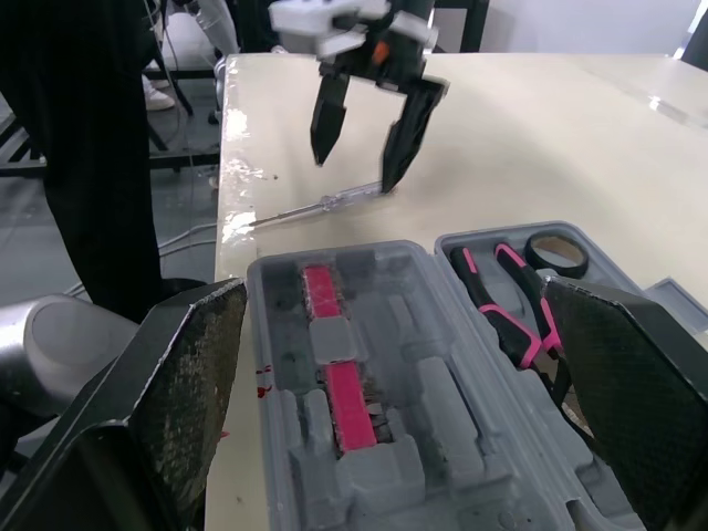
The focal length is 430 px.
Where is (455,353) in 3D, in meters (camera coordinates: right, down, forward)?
(0.056, 0.050, 0.237)

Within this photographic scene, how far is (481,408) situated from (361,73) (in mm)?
225

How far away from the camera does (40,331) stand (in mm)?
309

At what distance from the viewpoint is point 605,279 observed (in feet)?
0.942

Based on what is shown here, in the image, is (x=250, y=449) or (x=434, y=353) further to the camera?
(x=434, y=353)

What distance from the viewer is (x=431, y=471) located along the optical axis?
194mm

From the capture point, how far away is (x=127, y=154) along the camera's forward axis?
84.2 cm

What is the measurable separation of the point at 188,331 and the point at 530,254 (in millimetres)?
266

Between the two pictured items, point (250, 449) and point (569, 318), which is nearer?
point (569, 318)

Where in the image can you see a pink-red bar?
(329,383)

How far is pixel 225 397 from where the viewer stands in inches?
3.24

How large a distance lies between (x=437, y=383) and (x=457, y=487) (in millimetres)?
50

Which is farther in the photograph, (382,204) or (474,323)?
(382,204)

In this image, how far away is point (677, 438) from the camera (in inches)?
2.39

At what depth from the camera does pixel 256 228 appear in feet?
1.123

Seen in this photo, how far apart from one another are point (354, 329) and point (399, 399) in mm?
50

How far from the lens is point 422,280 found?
276mm

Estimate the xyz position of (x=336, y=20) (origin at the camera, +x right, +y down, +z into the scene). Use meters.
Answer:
(-0.009, -0.139, 0.251)
